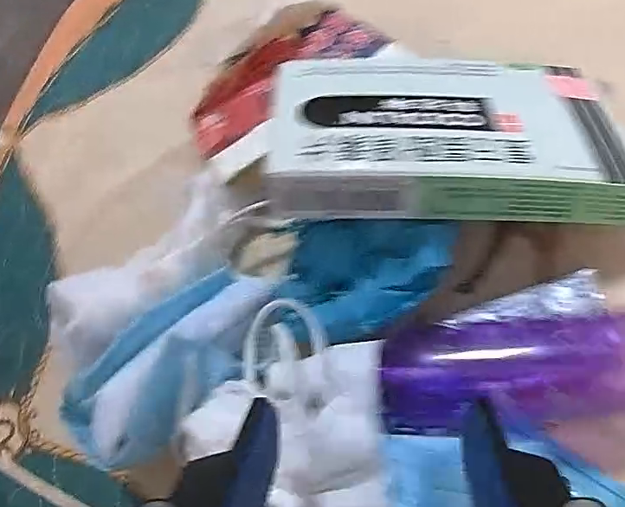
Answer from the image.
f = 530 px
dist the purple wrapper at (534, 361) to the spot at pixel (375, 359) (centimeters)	4.9
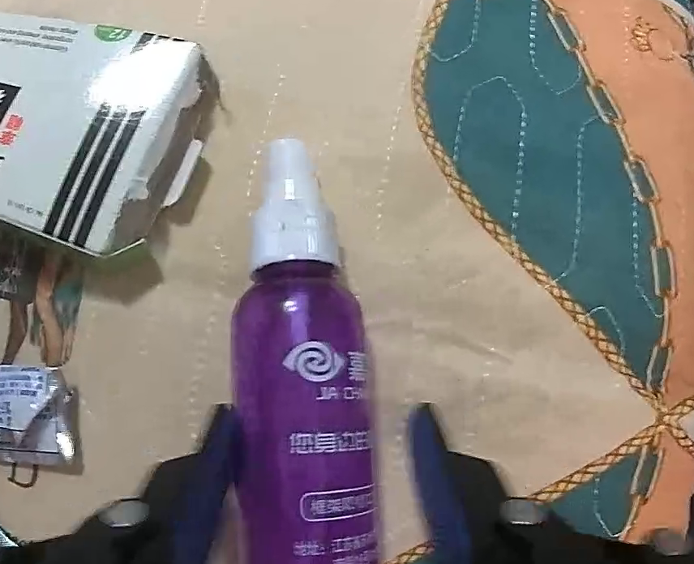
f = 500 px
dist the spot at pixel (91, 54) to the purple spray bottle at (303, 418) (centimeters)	12.5
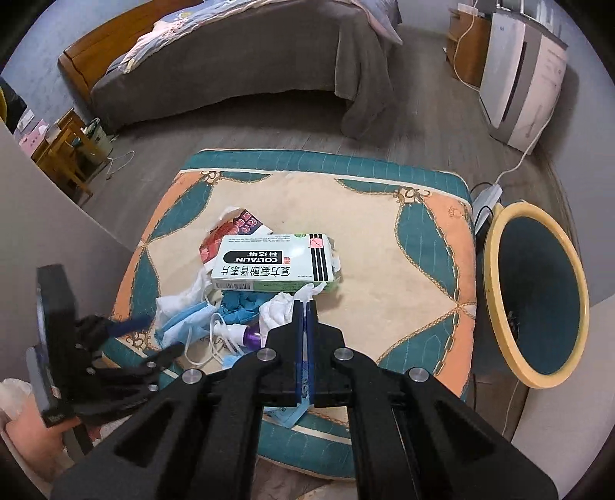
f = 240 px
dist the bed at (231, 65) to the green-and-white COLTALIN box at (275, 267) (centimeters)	84.5
